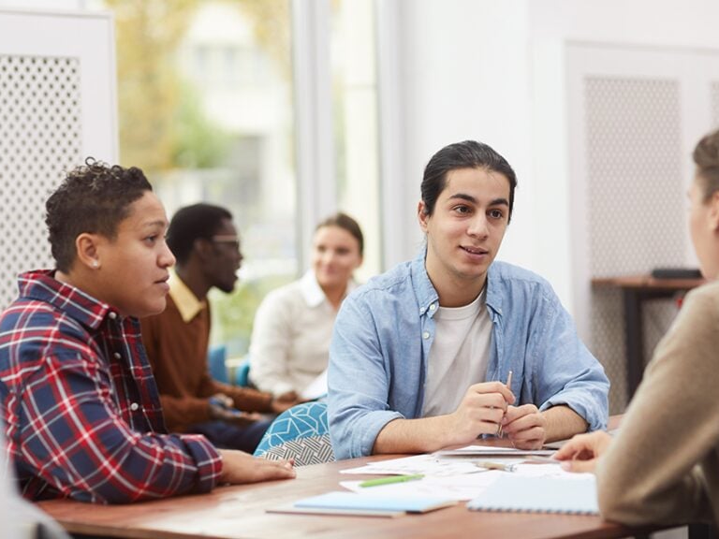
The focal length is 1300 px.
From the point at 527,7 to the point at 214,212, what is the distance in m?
2.21

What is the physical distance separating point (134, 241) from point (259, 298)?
152 inches

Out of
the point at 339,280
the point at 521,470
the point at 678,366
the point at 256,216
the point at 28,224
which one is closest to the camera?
the point at 678,366

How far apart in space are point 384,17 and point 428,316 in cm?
402

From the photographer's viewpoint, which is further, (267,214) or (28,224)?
(267,214)

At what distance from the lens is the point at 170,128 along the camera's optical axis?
593cm

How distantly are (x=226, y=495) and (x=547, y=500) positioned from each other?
1.78 feet

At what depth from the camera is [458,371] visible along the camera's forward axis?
2.97 m

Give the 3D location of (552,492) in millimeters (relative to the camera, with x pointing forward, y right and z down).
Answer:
(2110, 313, 362)

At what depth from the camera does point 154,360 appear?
14.1 feet

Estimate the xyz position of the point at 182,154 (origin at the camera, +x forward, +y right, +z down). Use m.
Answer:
(5.98, -0.82, -0.53)

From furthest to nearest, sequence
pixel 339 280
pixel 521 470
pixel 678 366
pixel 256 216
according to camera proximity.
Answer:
1. pixel 256 216
2. pixel 339 280
3. pixel 521 470
4. pixel 678 366

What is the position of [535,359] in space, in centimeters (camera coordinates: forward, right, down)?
(300, 41, 21)

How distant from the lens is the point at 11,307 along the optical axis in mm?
2280

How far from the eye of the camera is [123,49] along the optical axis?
580 centimetres

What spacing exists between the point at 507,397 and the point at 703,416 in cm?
72

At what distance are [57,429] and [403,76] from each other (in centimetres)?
488

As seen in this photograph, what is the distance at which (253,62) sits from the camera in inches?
247

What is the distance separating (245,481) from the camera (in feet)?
7.61

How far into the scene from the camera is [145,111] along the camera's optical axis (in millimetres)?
5827

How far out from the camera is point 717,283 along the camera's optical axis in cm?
195

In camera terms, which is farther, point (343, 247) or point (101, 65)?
point (343, 247)
